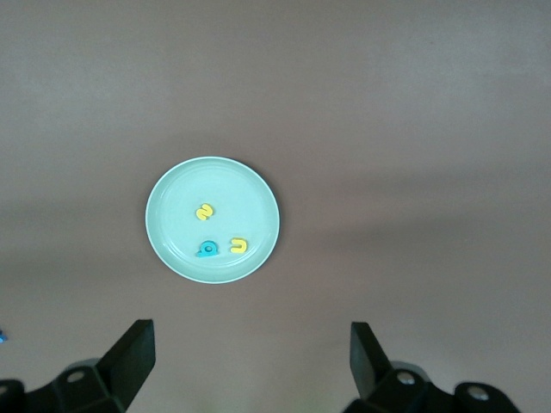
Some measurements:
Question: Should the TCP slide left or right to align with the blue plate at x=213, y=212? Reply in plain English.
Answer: Horizontally, the blue plate at x=213, y=212 is offset from the gripper to the left.

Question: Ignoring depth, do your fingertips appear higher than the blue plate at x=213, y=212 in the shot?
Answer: No.

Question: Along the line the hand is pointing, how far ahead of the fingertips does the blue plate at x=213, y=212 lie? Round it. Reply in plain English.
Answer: In the pointing direction, the distance still to close between the jaws and the blue plate at x=213, y=212 is 36 cm.

